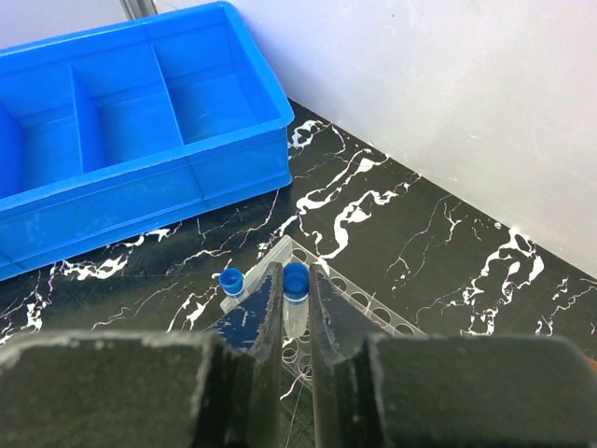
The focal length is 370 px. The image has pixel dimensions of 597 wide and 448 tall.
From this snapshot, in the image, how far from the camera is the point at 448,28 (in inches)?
9.74

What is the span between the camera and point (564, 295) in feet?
0.975

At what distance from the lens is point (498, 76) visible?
24.7 cm

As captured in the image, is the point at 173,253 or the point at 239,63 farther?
the point at 239,63

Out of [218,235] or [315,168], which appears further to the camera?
[315,168]

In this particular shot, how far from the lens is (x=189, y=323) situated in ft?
0.953

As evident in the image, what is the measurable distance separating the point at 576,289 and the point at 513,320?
0.064 meters

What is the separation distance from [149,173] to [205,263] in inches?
3.52

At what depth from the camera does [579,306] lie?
0.959ft

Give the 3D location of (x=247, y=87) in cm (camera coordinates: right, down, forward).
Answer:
(-5.8, -15.1, 39.0)

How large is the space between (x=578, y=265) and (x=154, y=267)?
36.4 cm

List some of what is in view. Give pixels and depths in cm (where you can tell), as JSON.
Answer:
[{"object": "upright blue-capped tube", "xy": [295, 280], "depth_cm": 14.5}, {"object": "clear tube rack", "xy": [375, 318]}]

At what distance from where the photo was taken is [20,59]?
342mm

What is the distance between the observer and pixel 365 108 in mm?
355

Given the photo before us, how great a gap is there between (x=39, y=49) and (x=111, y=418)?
430mm

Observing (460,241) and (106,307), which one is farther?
(460,241)

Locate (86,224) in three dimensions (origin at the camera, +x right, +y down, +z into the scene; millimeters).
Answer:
(-177, -3, 297)

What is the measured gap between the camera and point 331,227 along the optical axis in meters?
0.334
